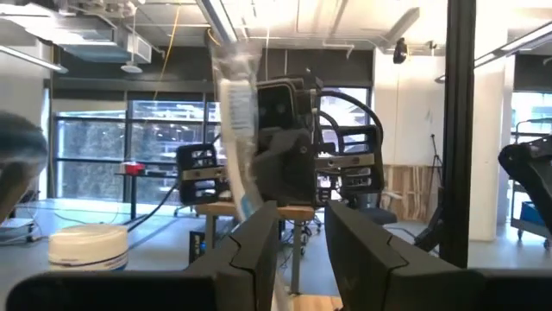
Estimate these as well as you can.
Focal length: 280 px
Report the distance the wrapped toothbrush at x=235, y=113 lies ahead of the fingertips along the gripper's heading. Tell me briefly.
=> It's 5.1 cm.
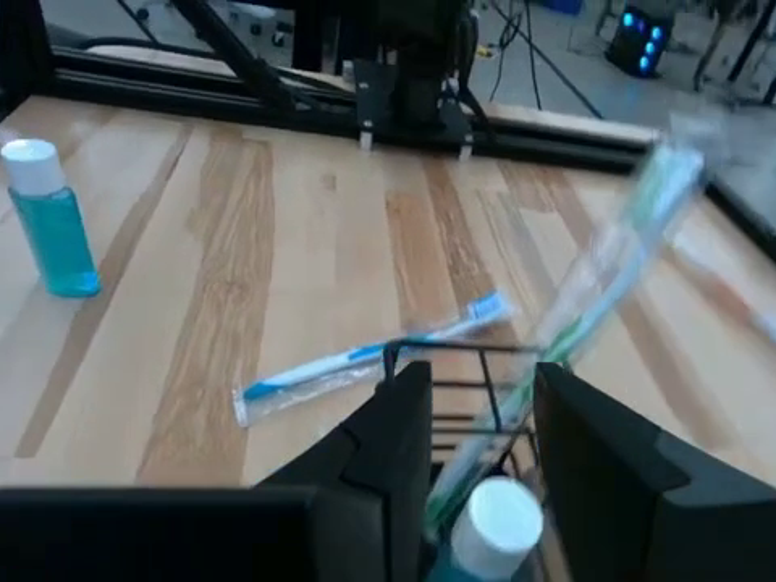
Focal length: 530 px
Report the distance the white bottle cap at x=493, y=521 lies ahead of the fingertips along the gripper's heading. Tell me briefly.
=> It's 2.1 cm.
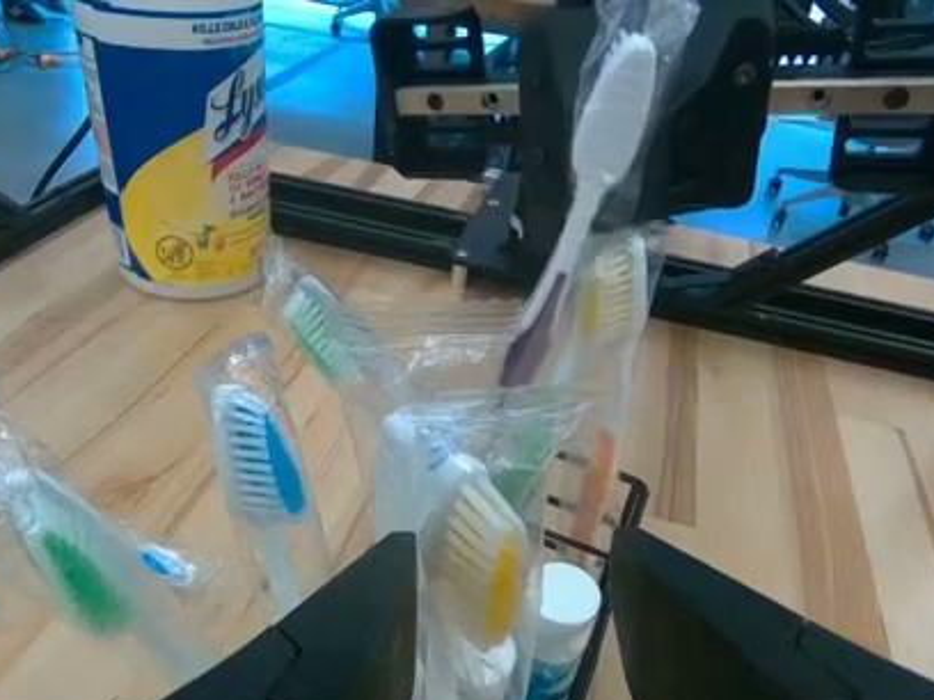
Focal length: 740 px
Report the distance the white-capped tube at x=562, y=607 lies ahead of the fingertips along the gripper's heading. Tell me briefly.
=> It's 8.5 cm.
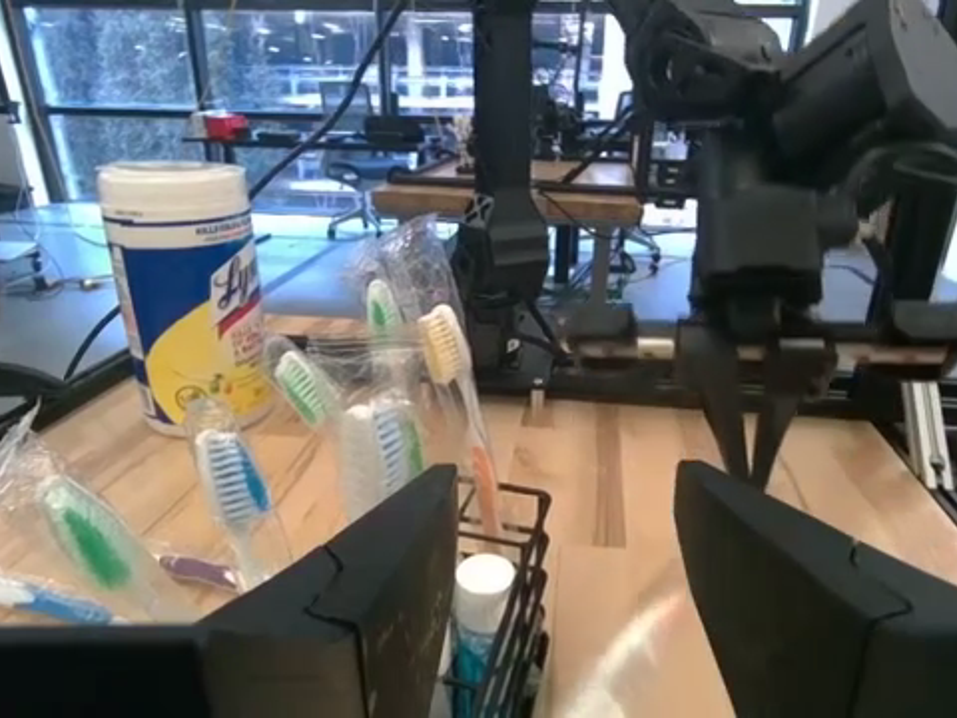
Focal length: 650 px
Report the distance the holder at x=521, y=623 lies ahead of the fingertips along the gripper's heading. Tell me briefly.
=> It's 11.2 cm.
